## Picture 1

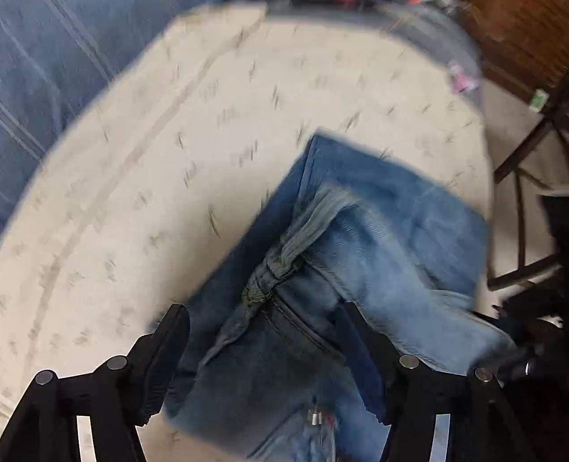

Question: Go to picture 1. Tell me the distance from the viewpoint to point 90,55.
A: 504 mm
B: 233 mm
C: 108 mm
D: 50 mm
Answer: B: 233 mm

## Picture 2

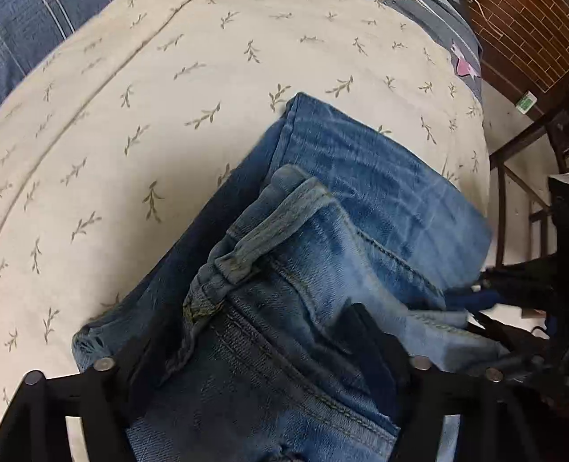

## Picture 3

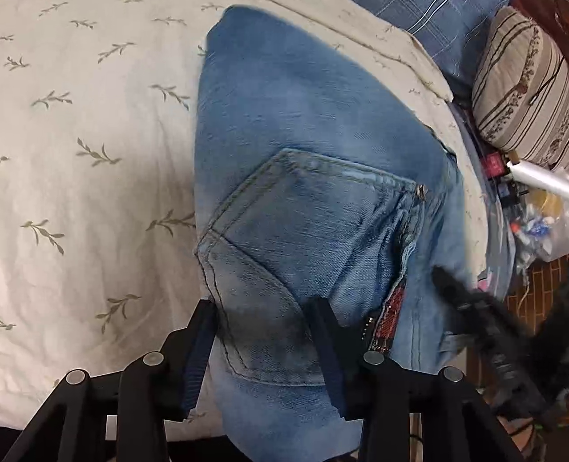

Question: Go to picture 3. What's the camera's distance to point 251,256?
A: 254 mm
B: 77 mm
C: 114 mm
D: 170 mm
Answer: C: 114 mm

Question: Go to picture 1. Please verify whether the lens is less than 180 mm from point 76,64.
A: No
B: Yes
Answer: A: No

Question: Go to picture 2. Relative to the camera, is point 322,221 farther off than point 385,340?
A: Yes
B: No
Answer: A: Yes

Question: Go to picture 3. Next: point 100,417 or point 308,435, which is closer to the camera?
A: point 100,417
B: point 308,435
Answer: A: point 100,417

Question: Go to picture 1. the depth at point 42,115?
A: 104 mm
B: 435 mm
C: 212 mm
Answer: C: 212 mm

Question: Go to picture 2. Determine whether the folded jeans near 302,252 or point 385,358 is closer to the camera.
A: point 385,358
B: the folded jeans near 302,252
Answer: A: point 385,358

